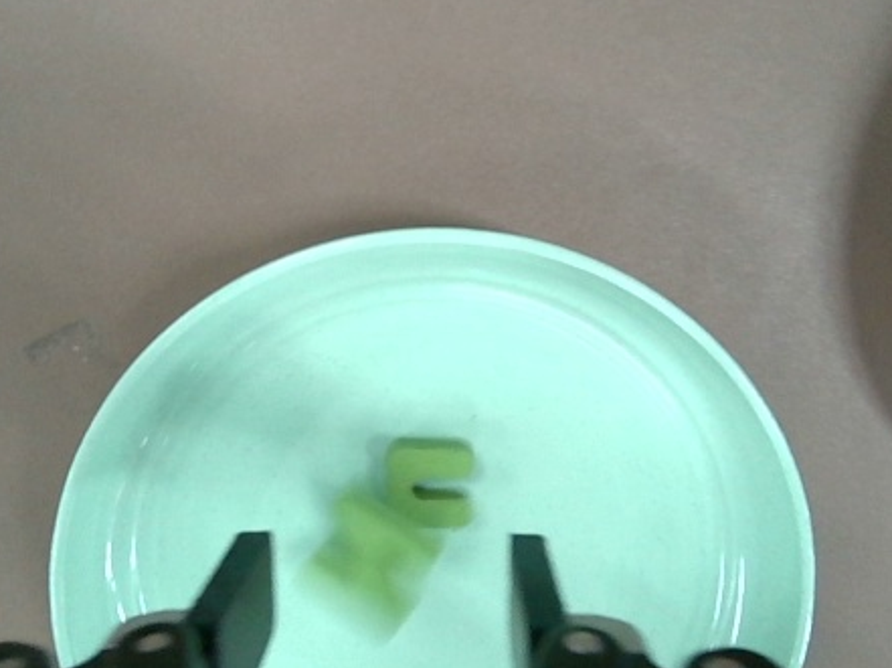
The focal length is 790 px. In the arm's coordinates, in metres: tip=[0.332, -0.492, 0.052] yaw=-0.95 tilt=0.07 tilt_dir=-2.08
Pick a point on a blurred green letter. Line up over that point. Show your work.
Blurred green letter: pixel (371, 555)
Going straight down, the gripper lands at: (393, 516)
Error right in the picture: about -0.007 m
Error up in the picture: about -0.011 m
Picture right, in the arm's axes = (cos(yaw), sin(yaw)) = (cos(-0.95), sin(-0.95)) = (0.582, -0.813)
Picture up, in the arm's axes = (-sin(yaw), cos(yaw)) = (0.813, 0.582)
Move = error right * picture right + error up * picture up = -0.007 * (0.582, -0.813) + (-0.011) * (0.813, 0.582) = (-0.013, -0.001) m
New position = tip + move = (0.332, -0.492) + (-0.013, -0.001) = (0.319, -0.493) m
Length of the move = sqrt((-0.013)^2 + (-0.001)^2) = 0.013 m
Already lined up (within 0.02 m)? 0.013 < 0.02, so yes
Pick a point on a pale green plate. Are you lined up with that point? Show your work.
Pale green plate: pixel (654, 399)
Going straight down, the gripper lands at: (393, 516)
Error right in the picture: about 0.070 m
Error up in the picture: about 0.030 m
Picture right, in the arm's axes = (cos(yaw), sin(yaw)) = (cos(-0.95), sin(-0.95)) = (0.582, -0.813)
Picture up, in the arm's axes = (-sin(yaw), cos(yaw)) = (0.813, 0.582)
Move = error right * picture right + error up * picture up = 0.070 * (0.582, -0.813) + 0.030 * (0.813, 0.582) = (0.065, -0.039) m
New position = tip + move = (0.332, -0.492) + (0.065, -0.039) = (0.397, -0.531) m
Length of the move = sqrt(0.065^2 + (-0.039)^2) = 0.076 m
Lined up (within 0.02 m)? 0.076 >= 0.02, so no
